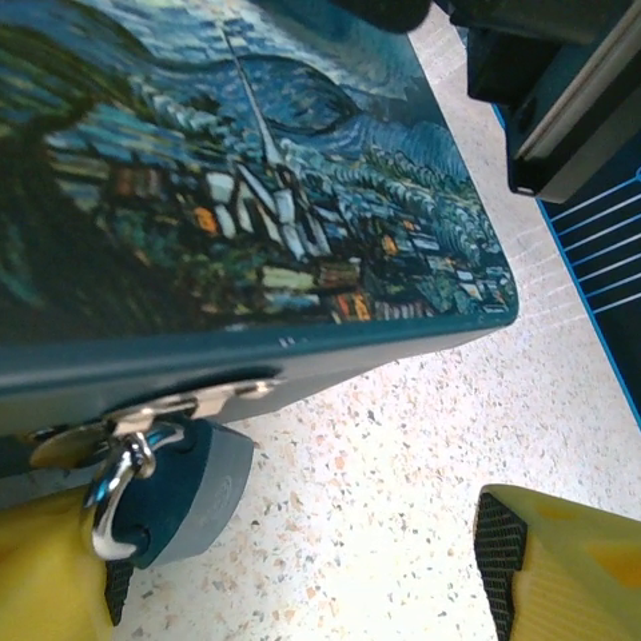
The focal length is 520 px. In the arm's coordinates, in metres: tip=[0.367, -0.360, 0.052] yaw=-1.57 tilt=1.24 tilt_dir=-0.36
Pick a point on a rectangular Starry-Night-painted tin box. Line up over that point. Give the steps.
Rectangular Starry-Night-painted tin box: pixel (140, 199)
Where the gripper would land: (180, 542)
Offset right in the image: about -0.057 m
Offset up in the image: about 0.009 m
Image right, in the arm's axes = (cos(yaw), sin(yaw)) = (cos(-1.57), sin(-1.57)) = (0.001, -1.000)
Image up, in the arm's axes = (-sin(yaw), cos(yaw)) = (1.000, 0.001)
Move = offset right * image right + offset up * image up = -0.057 * (0.001, -1.000) + 0.009 * (1.000, 0.001) = (0.009, 0.057) m
Target = tip + move = (0.367, -0.360) + (0.009, 0.057) = (0.376, -0.303) m
Distance to move = sqrt(0.009^2 + 0.057^2) = 0.058 m
Already lined up (within 0.02 m)? 0.058 >= 0.02, so no
